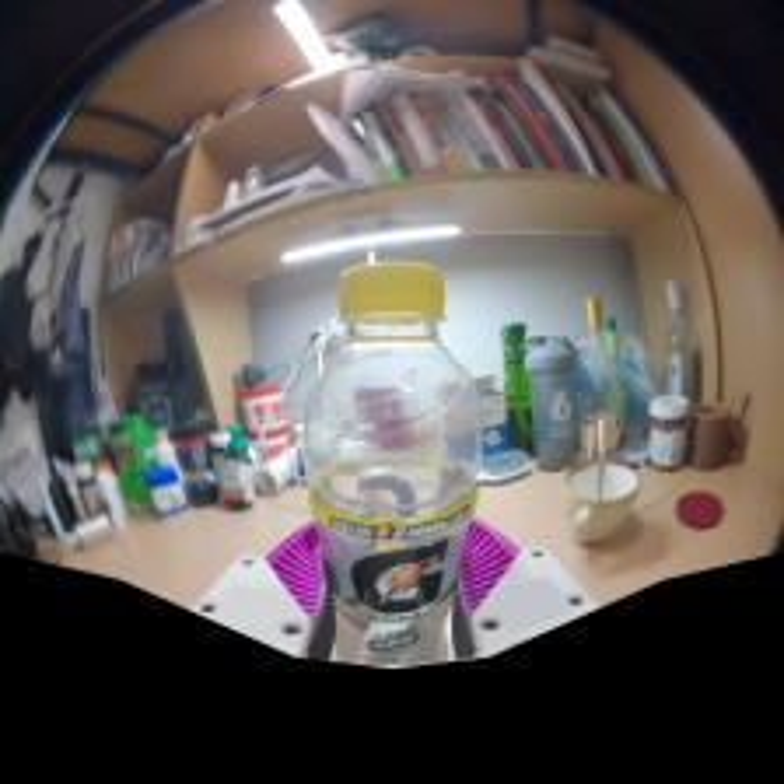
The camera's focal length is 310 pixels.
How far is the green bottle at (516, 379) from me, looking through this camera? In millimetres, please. 543 mm
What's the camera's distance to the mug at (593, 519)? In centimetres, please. 23.2 cm
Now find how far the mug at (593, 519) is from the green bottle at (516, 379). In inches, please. 13.6 in
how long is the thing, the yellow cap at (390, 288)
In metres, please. 0.031 m
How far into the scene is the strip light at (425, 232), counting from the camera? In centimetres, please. 46.4 cm
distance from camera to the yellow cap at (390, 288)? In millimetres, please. 84 mm
